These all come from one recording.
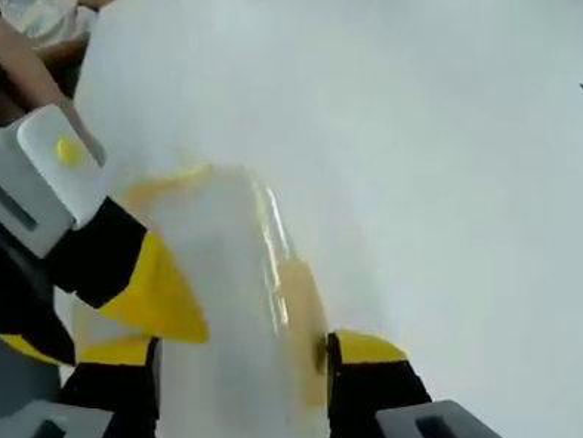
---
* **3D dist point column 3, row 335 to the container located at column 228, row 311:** 13.9 centimeters
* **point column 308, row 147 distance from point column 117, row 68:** 27.1 centimeters
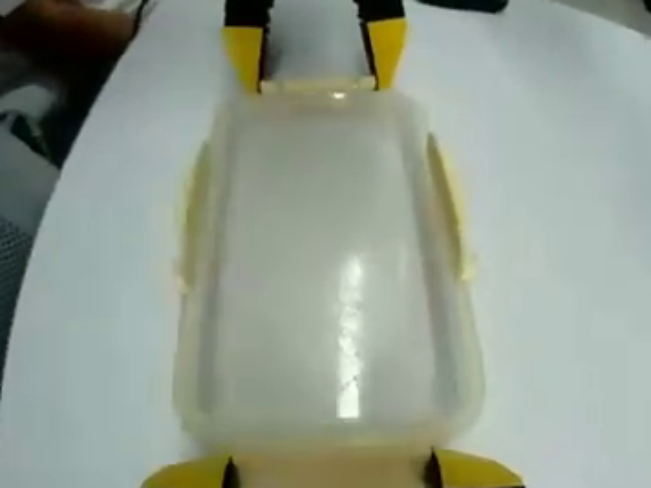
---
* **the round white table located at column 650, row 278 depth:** 16.5 centimeters
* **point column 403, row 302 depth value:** 15.7 centimeters
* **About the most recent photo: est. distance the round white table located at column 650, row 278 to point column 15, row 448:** 35.0 centimeters
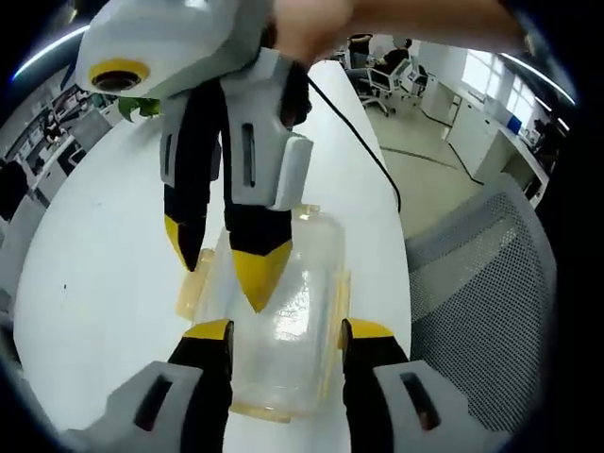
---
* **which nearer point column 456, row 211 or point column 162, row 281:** point column 456, row 211
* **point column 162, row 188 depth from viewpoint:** 31.8 centimeters
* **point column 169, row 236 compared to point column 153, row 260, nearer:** point column 169, row 236
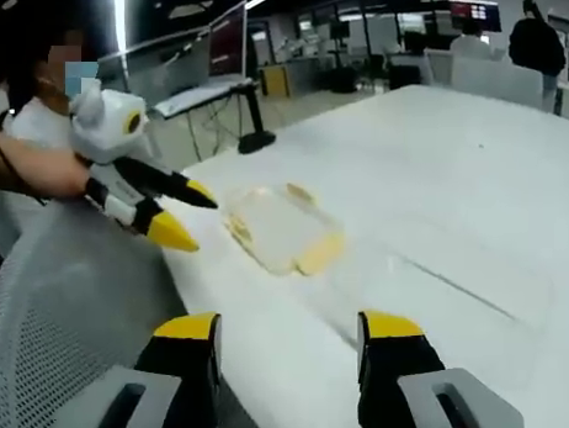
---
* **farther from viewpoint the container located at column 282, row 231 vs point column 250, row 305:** the container located at column 282, row 231
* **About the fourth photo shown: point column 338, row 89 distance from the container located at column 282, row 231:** 500.6 centimeters
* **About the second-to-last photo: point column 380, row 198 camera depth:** 29.8 centimeters
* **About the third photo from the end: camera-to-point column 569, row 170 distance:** 20.1 centimeters
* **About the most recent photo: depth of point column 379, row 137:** 54.6 centimeters
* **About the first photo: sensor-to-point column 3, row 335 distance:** 8.4 centimeters
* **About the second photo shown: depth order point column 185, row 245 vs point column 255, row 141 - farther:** point column 255, row 141
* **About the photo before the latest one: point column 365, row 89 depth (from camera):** 218.3 centimeters
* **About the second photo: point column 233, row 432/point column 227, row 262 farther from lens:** point column 227, row 262
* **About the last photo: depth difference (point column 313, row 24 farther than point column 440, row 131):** 384.9 centimeters
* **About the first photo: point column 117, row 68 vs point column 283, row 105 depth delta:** 6.0 centimeters
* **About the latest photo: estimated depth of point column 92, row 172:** 19.9 centimeters
